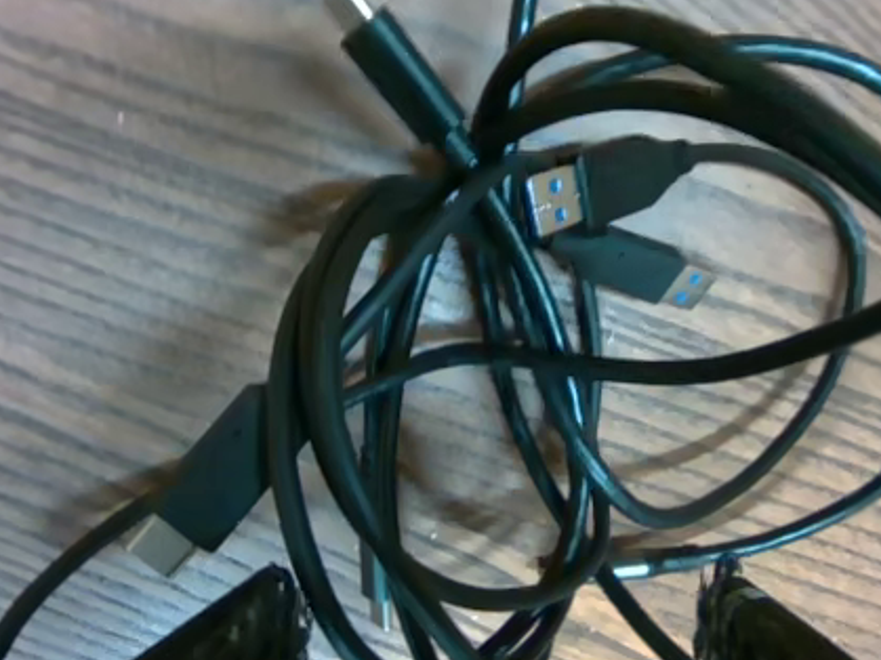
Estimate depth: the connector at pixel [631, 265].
169 mm
